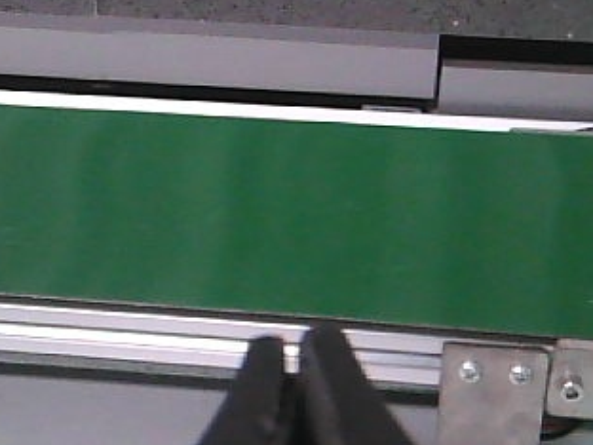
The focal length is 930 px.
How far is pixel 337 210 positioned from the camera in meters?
0.37

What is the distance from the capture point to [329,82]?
61.5cm

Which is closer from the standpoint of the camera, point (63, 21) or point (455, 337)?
point (455, 337)

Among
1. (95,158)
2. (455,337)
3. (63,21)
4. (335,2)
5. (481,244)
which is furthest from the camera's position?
(63,21)

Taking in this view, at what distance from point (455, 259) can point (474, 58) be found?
0.29 metres

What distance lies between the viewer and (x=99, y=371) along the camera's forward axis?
0.39 meters

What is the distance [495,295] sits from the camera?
12.67 inches

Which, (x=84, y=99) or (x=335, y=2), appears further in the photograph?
(x=84, y=99)

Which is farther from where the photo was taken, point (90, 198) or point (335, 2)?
point (335, 2)

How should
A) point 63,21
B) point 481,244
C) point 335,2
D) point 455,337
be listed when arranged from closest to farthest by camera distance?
point 455,337 → point 481,244 → point 335,2 → point 63,21

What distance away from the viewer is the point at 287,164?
1.312 ft

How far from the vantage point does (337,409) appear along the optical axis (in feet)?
0.31

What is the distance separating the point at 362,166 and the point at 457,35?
20.6 cm

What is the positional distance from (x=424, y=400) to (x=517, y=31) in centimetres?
30.6

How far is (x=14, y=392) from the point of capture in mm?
383

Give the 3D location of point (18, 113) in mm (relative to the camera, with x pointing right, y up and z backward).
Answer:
(-132, 52, -440)

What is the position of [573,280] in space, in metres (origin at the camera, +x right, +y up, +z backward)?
(0.096, -0.020, -0.330)

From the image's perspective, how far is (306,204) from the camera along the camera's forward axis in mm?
373

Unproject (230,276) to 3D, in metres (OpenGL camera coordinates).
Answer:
(-0.023, -0.019, -0.331)

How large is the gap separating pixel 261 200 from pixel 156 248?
5.1 cm

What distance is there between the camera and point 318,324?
31.1 cm

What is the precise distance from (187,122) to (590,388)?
0.22 meters

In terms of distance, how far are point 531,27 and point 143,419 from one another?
338mm
